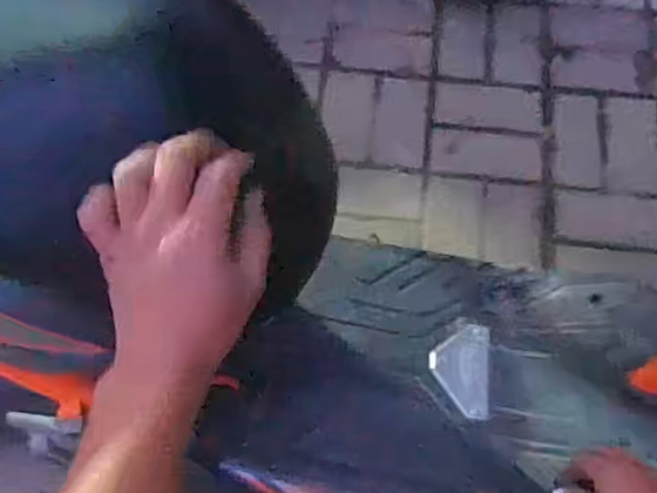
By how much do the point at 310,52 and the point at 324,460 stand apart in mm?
796

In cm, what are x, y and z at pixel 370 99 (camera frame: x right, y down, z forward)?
(7.3, -25.8, 119.3)

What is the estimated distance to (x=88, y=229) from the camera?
0.377m

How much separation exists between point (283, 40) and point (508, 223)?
1.690ft

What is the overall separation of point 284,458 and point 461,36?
2.910 ft

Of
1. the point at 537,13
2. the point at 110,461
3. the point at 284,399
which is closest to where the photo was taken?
the point at 110,461

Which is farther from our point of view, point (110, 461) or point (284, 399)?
point (284, 399)

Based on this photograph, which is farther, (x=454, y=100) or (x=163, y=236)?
(x=454, y=100)

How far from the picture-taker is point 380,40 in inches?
49.67

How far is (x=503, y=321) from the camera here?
0.735 meters

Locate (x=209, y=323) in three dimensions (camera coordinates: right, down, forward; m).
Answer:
(-0.063, 0.041, 0.362)

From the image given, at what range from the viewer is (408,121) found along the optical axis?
118.3 centimetres

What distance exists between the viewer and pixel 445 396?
69.3cm

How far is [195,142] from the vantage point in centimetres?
37.7

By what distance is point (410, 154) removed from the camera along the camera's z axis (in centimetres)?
114.9

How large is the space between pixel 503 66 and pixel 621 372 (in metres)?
0.692

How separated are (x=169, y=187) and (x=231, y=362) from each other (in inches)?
13.07

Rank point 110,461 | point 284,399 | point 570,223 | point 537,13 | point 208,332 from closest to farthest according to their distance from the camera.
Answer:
point 110,461 → point 208,332 → point 284,399 → point 570,223 → point 537,13

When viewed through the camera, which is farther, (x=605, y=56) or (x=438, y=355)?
(x=605, y=56)

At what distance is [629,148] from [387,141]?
0.399 meters

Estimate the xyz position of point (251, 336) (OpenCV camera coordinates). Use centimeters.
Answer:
(-7.7, 8.9, 67.9)

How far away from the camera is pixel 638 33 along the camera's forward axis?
1195 millimetres

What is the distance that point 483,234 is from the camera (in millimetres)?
1095
